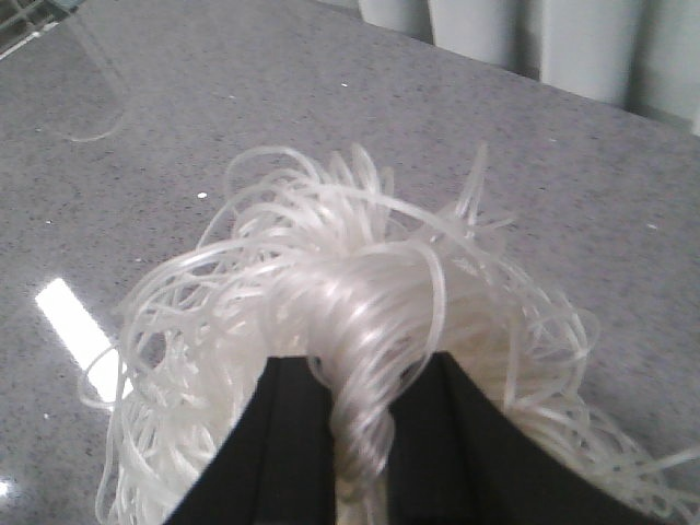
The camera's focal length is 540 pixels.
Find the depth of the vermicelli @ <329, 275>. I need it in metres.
around 0.13 m
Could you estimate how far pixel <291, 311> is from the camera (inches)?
around 5 in
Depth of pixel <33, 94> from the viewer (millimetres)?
around 739 mm
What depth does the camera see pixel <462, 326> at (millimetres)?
around 128 mm
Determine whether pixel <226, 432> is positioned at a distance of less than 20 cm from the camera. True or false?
true
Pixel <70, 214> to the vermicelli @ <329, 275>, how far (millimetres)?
around 530 mm
